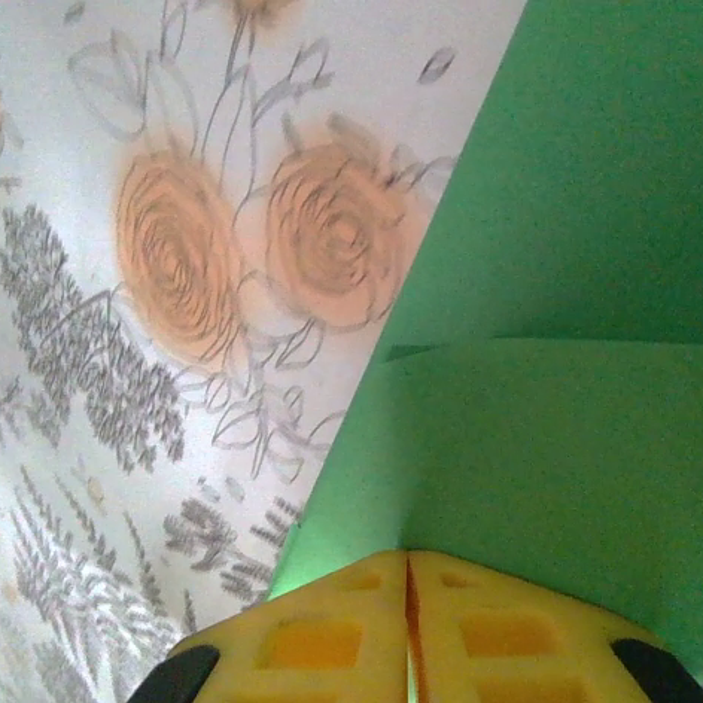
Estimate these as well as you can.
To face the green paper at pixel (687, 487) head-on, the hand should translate 2.8 cm right and 3.3 cm up.
